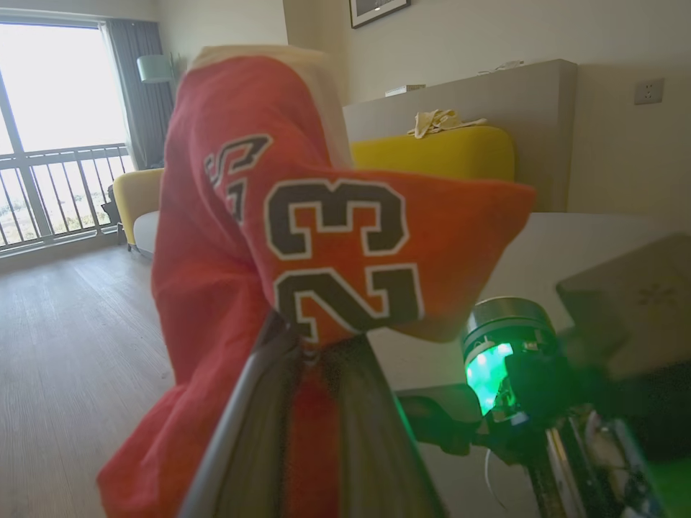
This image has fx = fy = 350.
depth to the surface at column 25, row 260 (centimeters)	251.6
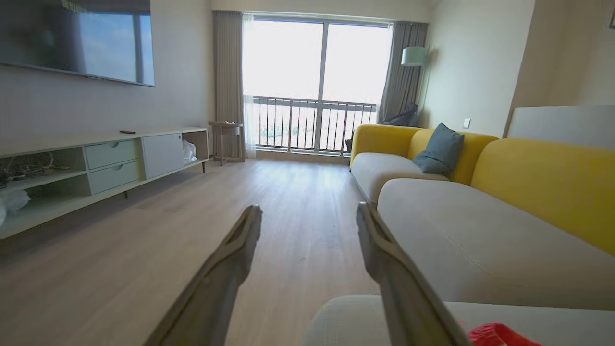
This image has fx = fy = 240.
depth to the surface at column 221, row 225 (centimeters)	145.6
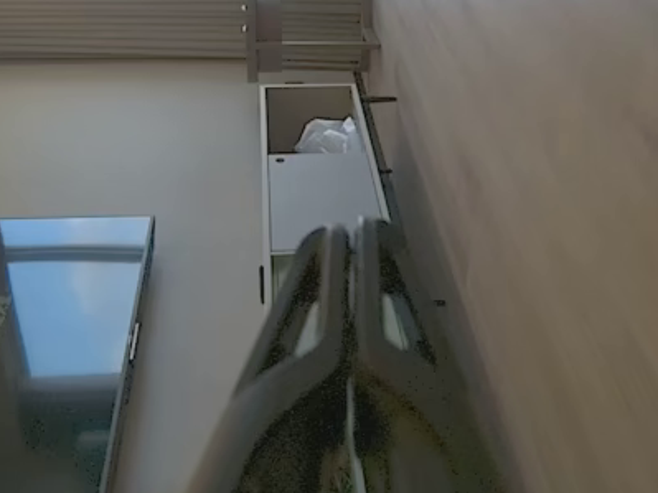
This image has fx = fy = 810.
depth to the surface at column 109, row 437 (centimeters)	199.1
